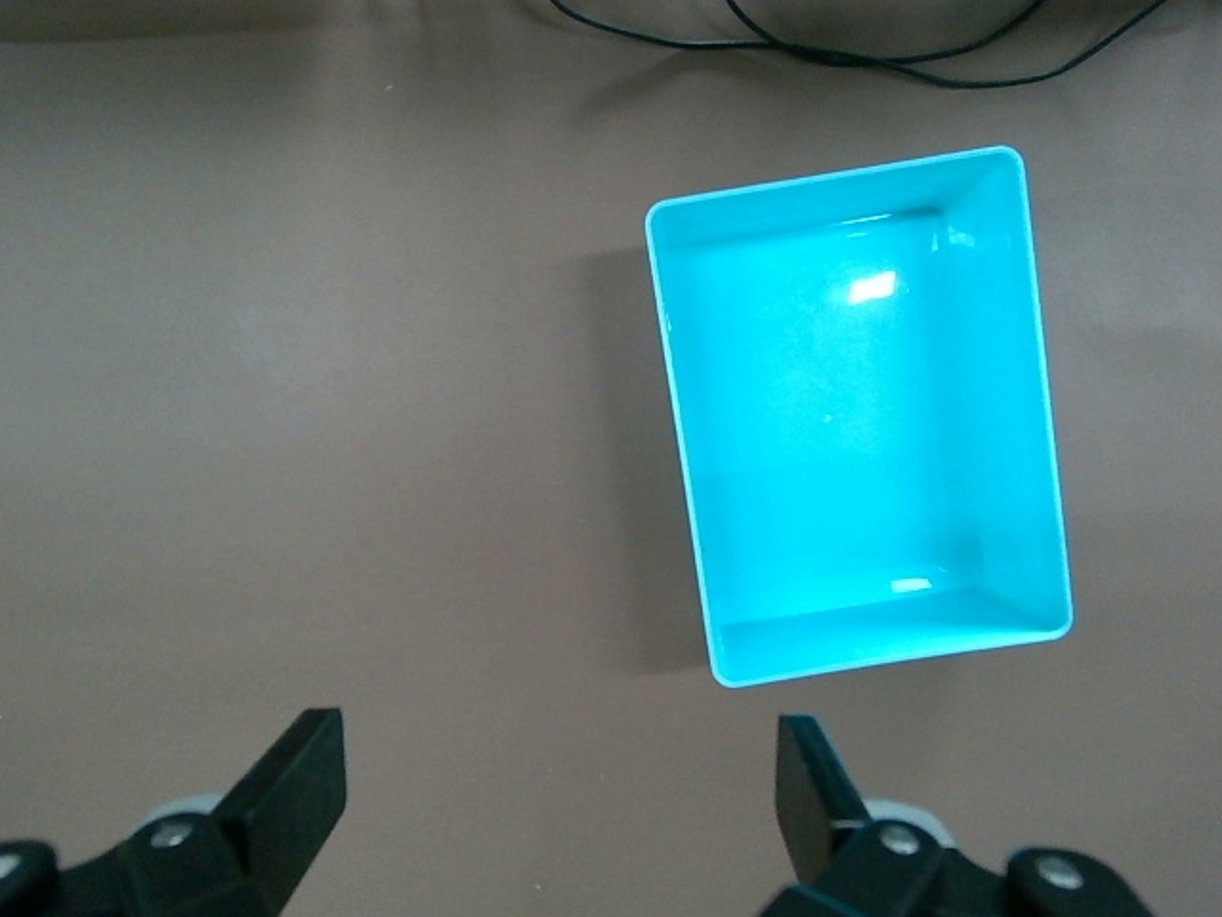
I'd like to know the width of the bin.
25.5cm

